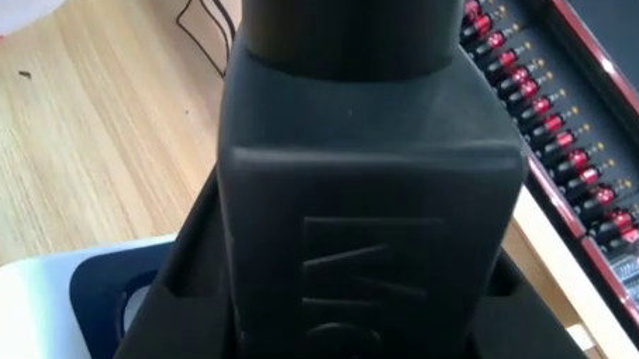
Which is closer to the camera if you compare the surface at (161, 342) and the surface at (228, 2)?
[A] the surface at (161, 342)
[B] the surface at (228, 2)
A
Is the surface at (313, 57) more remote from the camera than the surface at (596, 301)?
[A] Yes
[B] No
B
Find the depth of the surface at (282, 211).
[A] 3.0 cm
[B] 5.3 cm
B
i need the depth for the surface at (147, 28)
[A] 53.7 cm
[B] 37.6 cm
B
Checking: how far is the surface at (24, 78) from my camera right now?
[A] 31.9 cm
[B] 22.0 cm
B
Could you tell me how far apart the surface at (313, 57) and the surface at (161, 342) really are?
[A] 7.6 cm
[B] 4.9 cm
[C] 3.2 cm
B
